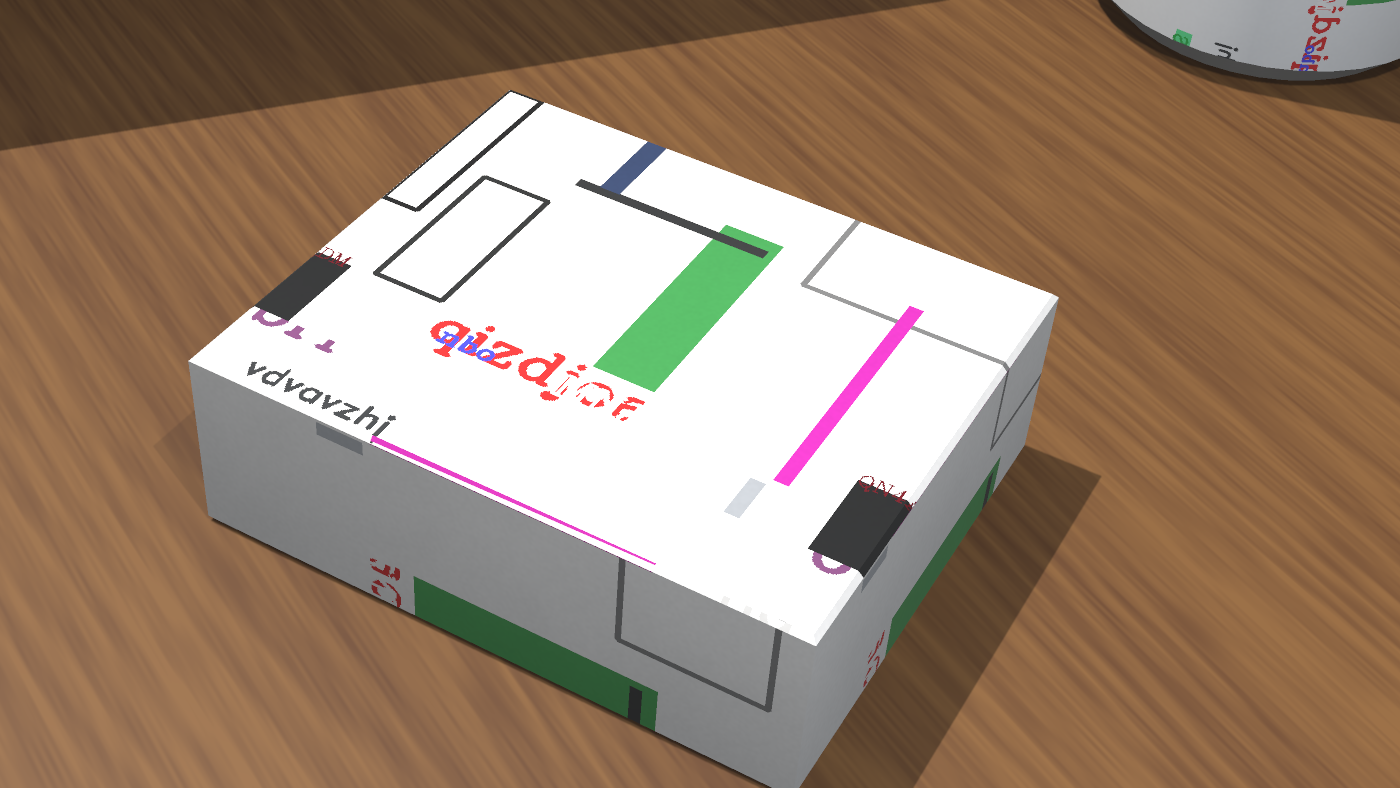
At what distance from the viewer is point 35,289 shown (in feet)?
1.080

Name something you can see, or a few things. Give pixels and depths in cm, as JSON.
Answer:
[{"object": "box", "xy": [628, 425], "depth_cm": 26.9}]

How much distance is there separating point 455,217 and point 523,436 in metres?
0.047

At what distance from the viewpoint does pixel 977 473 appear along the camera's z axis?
29.2 centimetres

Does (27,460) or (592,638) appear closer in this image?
(592,638)

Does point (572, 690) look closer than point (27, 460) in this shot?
Yes

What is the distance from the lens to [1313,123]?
38.9 centimetres

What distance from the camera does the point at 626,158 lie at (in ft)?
1.029

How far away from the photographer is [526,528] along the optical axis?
0.259m

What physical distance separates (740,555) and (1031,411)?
0.075 meters

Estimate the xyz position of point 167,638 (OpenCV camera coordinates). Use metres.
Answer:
(-0.071, 0.033, 0.277)

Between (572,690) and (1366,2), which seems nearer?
(572,690)

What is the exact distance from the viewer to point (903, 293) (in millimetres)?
294

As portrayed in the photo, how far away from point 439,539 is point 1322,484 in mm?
136

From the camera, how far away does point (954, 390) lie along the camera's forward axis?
0.915 ft

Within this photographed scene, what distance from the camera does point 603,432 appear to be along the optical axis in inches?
10.56

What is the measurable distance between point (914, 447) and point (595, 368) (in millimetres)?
44

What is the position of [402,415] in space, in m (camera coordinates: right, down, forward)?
(-0.038, 0.003, 0.268)
